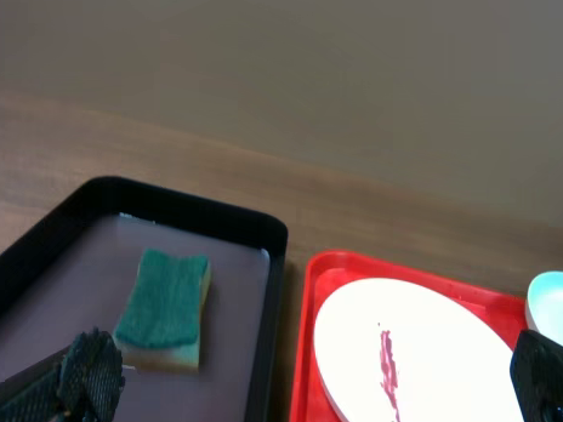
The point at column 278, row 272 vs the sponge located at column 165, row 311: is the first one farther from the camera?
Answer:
yes
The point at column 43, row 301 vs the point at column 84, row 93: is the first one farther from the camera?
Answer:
no
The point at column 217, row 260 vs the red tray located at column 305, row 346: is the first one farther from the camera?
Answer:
yes
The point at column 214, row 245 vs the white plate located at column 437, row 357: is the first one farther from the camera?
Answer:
yes
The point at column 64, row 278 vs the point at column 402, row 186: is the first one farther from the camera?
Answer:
no
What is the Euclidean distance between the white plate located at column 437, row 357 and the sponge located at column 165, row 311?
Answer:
approx 0.227m
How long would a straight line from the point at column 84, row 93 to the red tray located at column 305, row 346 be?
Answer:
I'd say 0.486m.
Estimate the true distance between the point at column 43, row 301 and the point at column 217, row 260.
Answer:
Around 0.136m, point to point.
